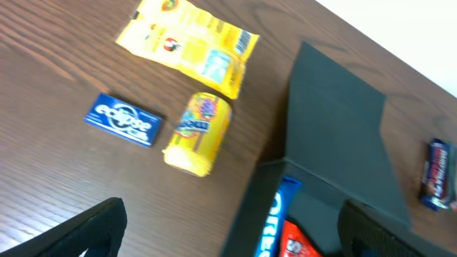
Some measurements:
To avoid crossing, the arm entering from the image's left edge should take which object, the Oreo packet near x=438, y=196 or the yellow packet near x=173, y=34? -> the yellow packet
Cropping slivers off the image's upper edge, which object is lost sooner, the blue Oreo pack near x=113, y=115 or the yellow packet near x=173, y=34? -> the yellow packet
When passing the Oreo packet near x=438, y=196 over to the blue Oreo pack, does the object travel rightward in the photo? -> no
Suppose the photo is turned upside down. Does the blue Oreo pack end up nearer the top than the yellow packet near x=173, y=34? -> yes
